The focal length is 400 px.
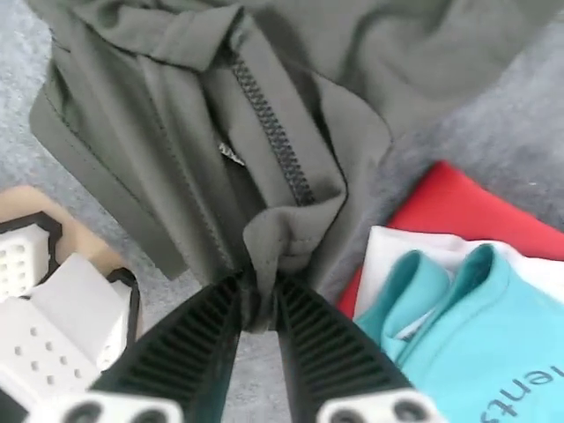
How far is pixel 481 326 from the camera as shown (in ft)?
0.60

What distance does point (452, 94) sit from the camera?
18.3cm

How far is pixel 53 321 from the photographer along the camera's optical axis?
0.16 m

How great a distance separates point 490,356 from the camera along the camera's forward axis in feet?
0.62

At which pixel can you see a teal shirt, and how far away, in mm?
[467, 338], 184 mm

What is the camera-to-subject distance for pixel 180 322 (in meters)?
0.10

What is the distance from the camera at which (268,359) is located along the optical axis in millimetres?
267

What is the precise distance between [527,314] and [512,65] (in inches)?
4.65

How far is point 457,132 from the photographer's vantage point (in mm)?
208

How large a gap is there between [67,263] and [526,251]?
0.23 metres

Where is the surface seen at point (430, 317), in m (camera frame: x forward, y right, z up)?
(0.184, 0.065, -0.049)

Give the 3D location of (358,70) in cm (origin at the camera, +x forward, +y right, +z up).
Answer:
(17.5, 3.0, 6.2)

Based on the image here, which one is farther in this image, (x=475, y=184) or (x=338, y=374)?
(x=475, y=184)

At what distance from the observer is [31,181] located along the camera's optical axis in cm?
21.3

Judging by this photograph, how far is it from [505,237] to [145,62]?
0.631 ft

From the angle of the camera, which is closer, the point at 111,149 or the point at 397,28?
the point at 397,28

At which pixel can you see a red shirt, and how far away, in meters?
(441,207), 0.206 meters

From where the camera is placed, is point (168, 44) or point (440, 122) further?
point (440, 122)

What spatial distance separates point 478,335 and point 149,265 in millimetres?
177
